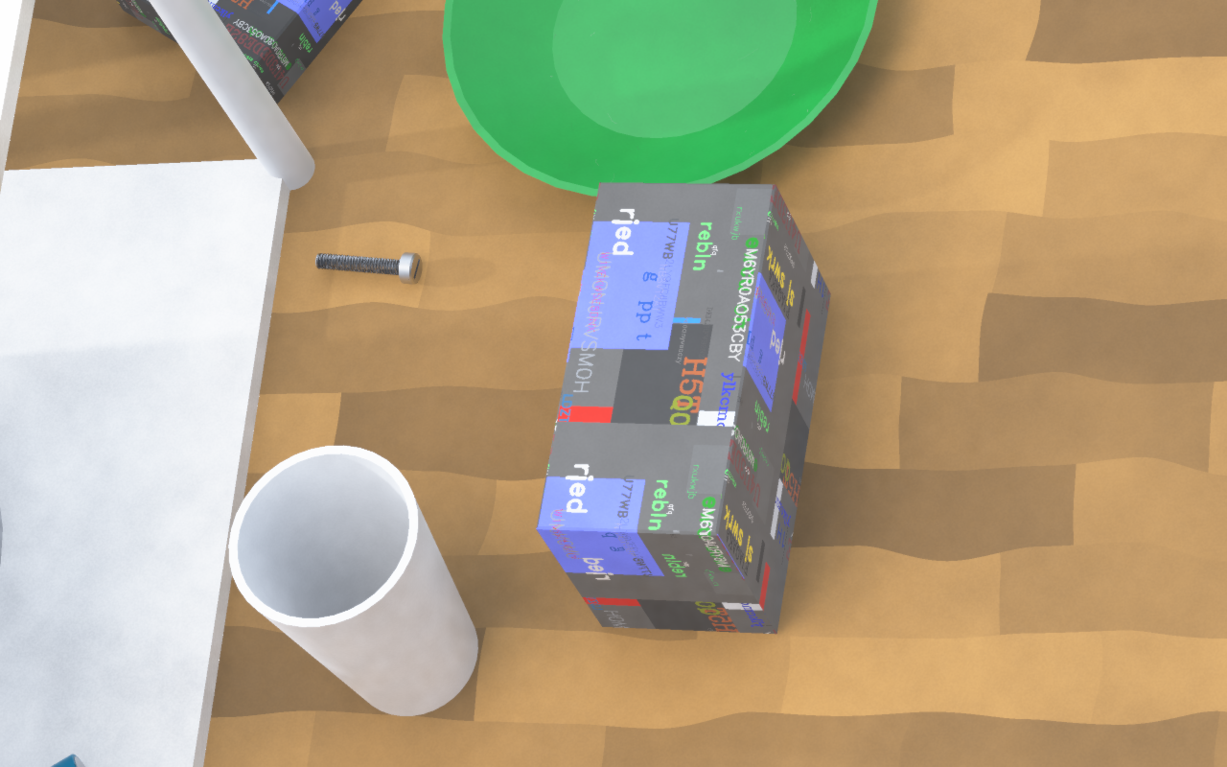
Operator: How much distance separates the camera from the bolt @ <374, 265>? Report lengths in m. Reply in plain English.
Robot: Around 1.76 m.
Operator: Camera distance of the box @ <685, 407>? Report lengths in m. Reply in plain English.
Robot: Maybe 1.61 m.
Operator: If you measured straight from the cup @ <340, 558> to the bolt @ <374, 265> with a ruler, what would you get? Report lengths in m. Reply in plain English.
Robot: That's roughly 0.14 m.
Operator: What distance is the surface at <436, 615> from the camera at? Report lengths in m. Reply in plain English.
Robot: Looks like 1.63 m.
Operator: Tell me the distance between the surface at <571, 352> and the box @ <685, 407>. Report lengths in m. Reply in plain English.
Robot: ~0.05 m
